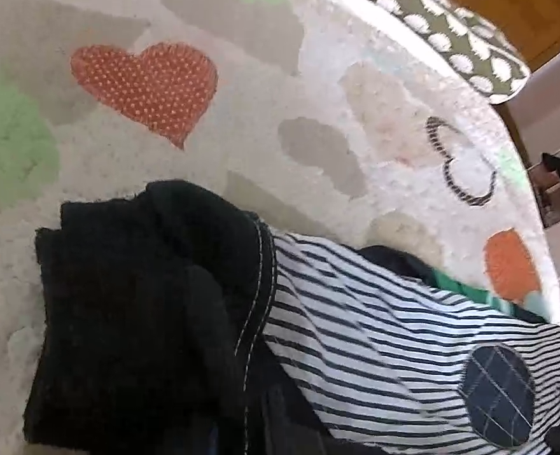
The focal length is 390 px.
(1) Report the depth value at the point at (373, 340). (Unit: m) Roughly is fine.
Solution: 0.19 m.
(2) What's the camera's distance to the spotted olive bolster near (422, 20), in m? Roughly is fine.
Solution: 0.51 m.
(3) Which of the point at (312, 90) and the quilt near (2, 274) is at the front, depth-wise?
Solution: The quilt near (2, 274).
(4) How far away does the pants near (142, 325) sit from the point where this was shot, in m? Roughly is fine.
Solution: 0.11 m.
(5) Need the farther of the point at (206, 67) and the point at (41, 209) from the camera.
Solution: The point at (206, 67).
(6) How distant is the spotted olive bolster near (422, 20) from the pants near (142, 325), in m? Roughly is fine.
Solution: 0.59 m.
